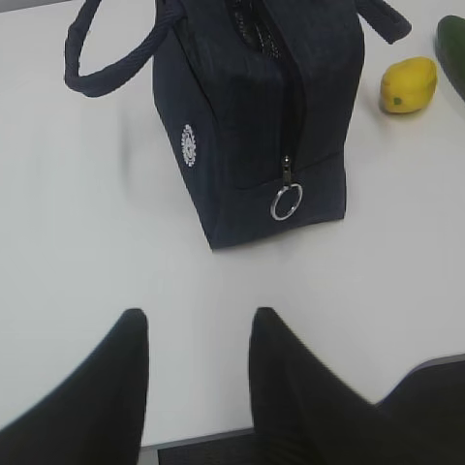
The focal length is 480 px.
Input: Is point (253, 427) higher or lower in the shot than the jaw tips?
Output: lower
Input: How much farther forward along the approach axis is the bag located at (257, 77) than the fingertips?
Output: roughly 5.7 in
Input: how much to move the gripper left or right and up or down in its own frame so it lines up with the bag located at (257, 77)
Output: right by 1.2 in / up by 2.2 in
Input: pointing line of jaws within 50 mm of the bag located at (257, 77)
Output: no
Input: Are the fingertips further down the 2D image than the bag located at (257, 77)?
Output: yes
